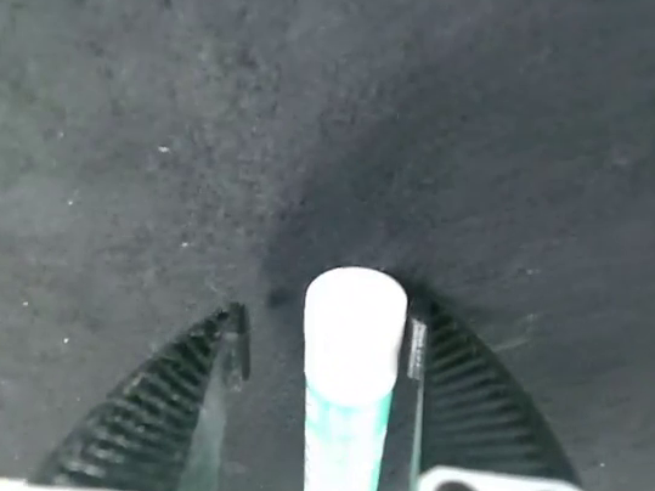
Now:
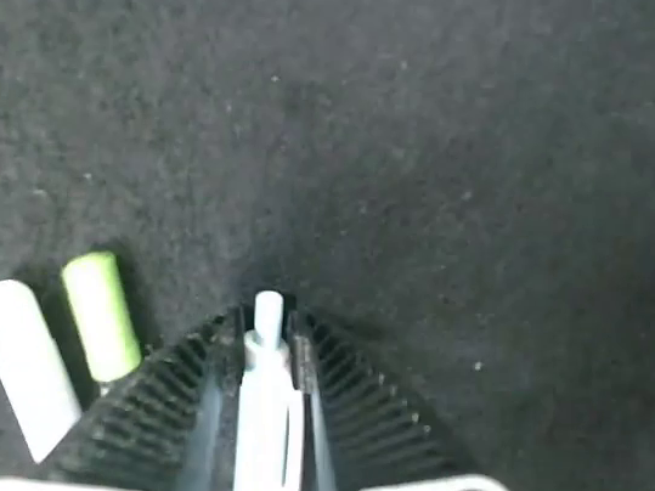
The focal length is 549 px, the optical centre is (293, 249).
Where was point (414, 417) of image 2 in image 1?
moved
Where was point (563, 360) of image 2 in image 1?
out of view
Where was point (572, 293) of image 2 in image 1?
out of view
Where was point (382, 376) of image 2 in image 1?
moved
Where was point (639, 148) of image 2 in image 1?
out of view
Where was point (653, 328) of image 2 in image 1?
out of view
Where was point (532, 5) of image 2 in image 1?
out of view
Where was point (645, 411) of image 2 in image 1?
out of view
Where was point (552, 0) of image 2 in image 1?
out of view
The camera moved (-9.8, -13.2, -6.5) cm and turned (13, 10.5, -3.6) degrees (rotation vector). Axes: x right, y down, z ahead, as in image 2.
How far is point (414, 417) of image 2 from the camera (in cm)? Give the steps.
Same point in image 1: it moved, so can't triangulate
Estimated depth: about 9.5 cm
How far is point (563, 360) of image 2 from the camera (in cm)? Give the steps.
Same point in image 1: out of view, so can't triangulate
Estimated depth: about 12.5 cm
